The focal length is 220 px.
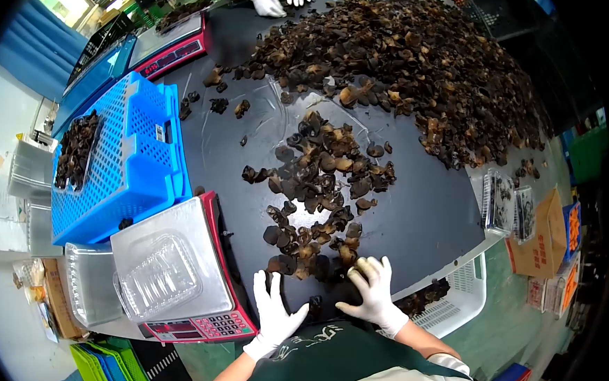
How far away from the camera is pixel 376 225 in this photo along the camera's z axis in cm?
43.7

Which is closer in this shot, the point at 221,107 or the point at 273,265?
the point at 273,265

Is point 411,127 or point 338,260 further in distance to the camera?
point 411,127

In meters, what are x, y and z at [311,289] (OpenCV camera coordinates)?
(0.018, 0.210, 0.422)

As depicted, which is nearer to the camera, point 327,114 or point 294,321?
point 294,321

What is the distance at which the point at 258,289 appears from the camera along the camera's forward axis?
1.253 ft

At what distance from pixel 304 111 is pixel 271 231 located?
0.951 ft

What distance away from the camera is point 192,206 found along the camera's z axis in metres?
0.354

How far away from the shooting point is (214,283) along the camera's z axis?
1.071ft

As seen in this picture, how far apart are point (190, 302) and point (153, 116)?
0.467 meters

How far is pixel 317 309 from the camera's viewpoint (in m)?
0.392

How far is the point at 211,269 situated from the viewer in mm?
333

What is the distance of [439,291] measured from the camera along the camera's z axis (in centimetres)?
78.6

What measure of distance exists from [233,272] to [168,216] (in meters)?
0.180

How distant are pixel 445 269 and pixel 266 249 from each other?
0.428 meters

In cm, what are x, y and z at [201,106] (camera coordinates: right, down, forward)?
(-28.2, -23.7, 51.6)

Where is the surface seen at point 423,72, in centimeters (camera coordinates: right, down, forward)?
(31.0, -30.1, 42.4)

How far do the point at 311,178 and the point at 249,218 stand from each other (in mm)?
158

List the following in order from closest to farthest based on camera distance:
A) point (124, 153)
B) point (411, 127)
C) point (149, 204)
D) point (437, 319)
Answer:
point (124, 153), point (149, 204), point (411, 127), point (437, 319)

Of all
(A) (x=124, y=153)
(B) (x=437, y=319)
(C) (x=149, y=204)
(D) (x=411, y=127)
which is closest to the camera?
(A) (x=124, y=153)

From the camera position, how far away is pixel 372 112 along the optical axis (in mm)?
484

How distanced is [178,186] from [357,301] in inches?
19.05

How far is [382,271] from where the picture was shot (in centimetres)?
38.2
